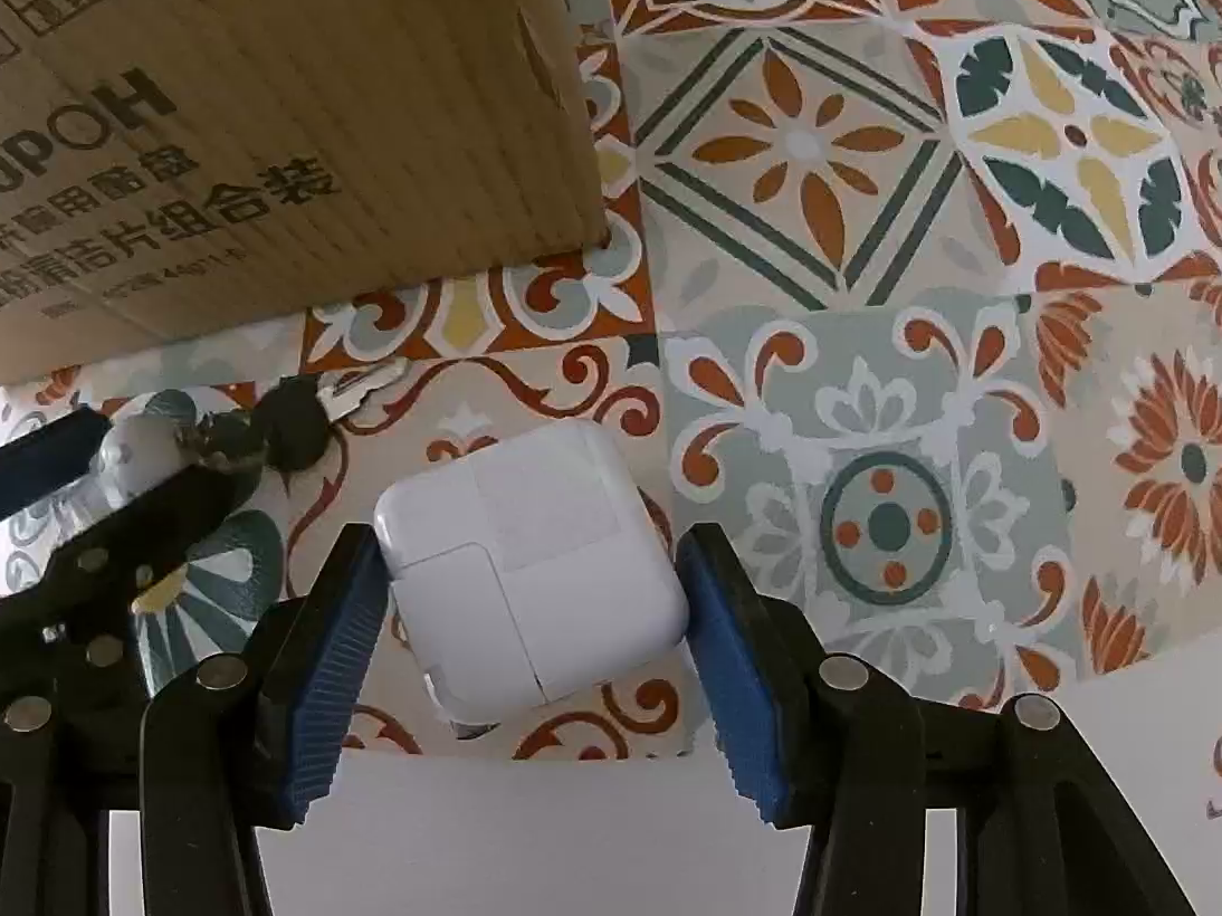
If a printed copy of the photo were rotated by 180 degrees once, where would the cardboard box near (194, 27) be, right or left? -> right
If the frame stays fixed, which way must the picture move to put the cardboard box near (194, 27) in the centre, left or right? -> right
